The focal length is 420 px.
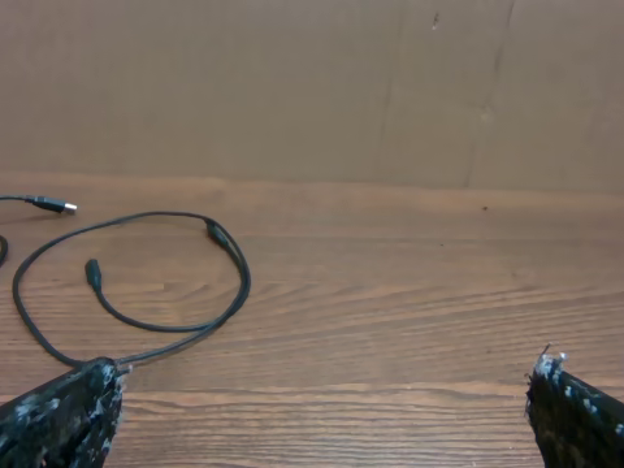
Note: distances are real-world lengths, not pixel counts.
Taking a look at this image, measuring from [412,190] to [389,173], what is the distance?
1.70 inches

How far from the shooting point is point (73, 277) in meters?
0.395

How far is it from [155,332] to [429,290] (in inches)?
9.93

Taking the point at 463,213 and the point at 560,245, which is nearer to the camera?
the point at 560,245

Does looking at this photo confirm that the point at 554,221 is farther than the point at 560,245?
Yes

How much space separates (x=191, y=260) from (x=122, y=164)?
0.831ft

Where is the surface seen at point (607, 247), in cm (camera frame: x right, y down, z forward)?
(37.3, 1.7, 51.1)

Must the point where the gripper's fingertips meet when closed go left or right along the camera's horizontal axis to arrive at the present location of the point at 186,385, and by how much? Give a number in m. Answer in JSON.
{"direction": "left", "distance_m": 0.091}

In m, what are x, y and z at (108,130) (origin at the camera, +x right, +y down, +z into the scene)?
(-0.272, -0.139, 0.576)

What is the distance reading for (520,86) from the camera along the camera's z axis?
22.92 inches

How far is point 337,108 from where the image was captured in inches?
22.92

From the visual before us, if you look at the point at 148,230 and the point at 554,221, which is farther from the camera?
the point at 554,221

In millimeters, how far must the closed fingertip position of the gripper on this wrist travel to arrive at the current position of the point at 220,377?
232

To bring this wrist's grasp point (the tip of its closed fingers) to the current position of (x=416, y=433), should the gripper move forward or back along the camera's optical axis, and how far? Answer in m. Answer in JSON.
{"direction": "forward", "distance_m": 0.179}

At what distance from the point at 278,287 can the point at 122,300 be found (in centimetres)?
13.5

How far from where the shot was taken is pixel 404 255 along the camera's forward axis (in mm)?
465

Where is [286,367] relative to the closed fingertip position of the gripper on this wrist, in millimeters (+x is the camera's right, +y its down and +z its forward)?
(-22, 66, 223)

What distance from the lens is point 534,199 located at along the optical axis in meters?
0.626

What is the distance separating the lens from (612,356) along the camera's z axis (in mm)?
346

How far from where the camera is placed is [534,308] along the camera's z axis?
396 mm

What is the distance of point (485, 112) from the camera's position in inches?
23.50

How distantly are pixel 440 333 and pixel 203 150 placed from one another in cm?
40.7

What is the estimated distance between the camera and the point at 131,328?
343 mm

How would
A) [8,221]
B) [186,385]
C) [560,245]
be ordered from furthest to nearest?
[560,245] → [8,221] → [186,385]

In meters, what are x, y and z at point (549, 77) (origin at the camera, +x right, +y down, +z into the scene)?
(0.336, -0.222, 0.579)

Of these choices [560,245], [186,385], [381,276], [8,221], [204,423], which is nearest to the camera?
[204,423]

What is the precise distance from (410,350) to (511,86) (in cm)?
43.7
